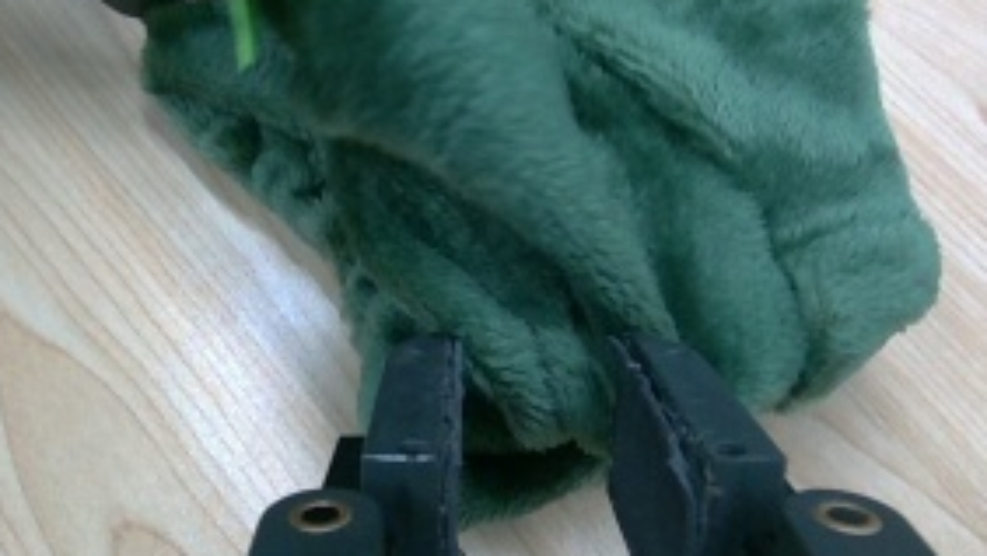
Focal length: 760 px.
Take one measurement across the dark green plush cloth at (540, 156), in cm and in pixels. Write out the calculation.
True size ≈ 10.6 cm
Endpoints: (317, 244), (865, 30)
Apparent size = √((865 - 317)² + (244 - 30)²) = 588 px
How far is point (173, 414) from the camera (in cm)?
15.1
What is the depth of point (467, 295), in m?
0.103
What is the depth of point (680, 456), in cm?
7.8
